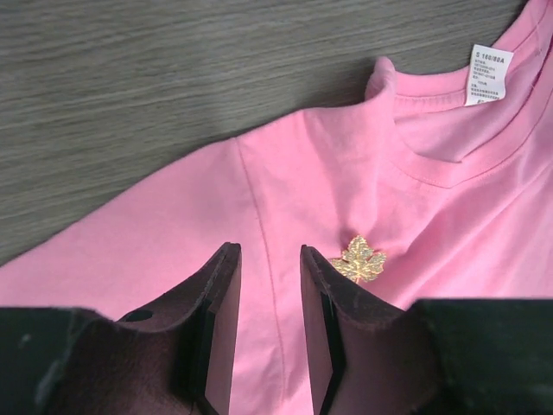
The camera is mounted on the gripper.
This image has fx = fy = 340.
[request] Range to the shirt at (328, 173)? Use inches.
[reply] 9 inches.
[request] Give the depth of the brooch at (358, 259) relative to the camera. Use inches.
[reply] 9 inches.
[request] Estimate the true distance between the point at (514, 144) and the brooch at (358, 259). Use inches.
[reply] 6 inches.
[request] Which has more distance from the camera: the point at (193, 362) or the point at (278, 237)?
[reply] The point at (278, 237).
[request] Which is nearest the camera out of the point at (295, 46) and the point at (532, 42)?
[reply] The point at (295, 46).
[request] What is the depth value of the point at (514, 144)? Use inches.
[reply] 10 inches.
[request] camera to the point at (469, 64) distance pls
Use inches.
[reply] 9 inches.
[request] what is distance of the point at (53, 273) to the camera
Use inches.
[reply] 7 inches.
